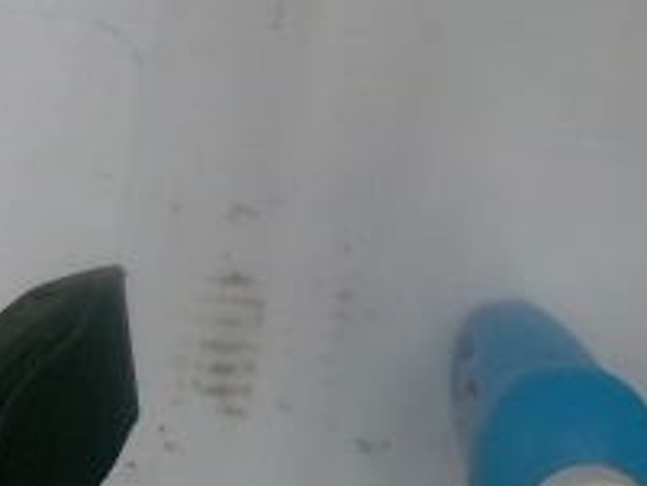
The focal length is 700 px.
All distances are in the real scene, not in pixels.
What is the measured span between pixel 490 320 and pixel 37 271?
23.0 centimetres

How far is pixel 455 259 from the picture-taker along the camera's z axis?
0.336m

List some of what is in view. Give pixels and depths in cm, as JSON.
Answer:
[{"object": "blue bottle", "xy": [561, 471], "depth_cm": 16.1}]

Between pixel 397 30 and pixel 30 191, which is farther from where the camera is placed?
pixel 30 191

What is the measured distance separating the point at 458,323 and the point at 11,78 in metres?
0.258

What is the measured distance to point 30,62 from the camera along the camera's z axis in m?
0.363

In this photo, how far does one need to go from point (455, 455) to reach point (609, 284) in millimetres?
111

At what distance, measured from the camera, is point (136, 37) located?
355mm

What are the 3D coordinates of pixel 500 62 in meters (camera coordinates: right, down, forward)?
(0.085, -0.086, 0.330)

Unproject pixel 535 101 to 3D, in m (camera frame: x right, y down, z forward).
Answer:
(0.101, -0.067, 0.328)

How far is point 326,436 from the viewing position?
347 millimetres

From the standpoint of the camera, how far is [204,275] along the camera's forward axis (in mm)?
353

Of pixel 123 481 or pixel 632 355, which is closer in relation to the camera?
pixel 632 355

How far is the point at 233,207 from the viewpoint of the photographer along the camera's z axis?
0.350m

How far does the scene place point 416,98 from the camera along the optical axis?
1.103ft

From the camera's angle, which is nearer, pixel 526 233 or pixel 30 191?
pixel 526 233

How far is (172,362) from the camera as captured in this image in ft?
1.170

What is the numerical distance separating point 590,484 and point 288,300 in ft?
0.696
